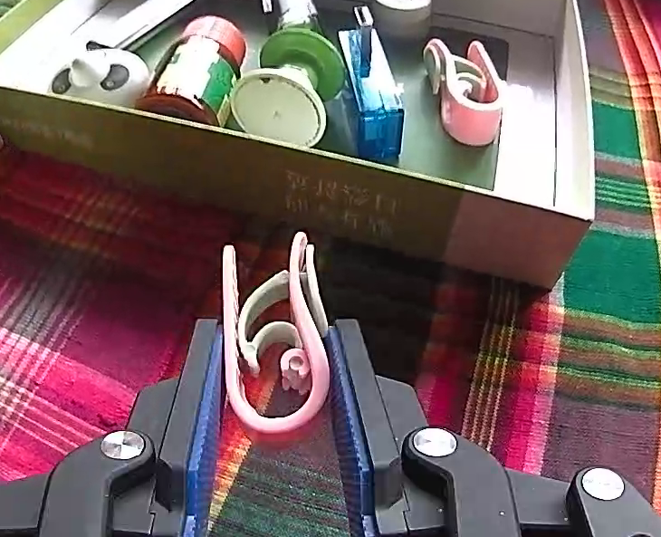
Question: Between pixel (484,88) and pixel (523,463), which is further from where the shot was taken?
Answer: pixel (484,88)

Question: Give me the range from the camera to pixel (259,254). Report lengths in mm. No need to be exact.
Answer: 173

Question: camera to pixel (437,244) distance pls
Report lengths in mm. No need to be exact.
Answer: 164

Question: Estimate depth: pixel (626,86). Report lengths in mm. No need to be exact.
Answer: 228

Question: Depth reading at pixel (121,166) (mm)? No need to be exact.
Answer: 180

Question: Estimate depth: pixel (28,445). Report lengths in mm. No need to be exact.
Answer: 134

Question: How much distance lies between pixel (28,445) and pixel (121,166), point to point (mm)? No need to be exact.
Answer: 99

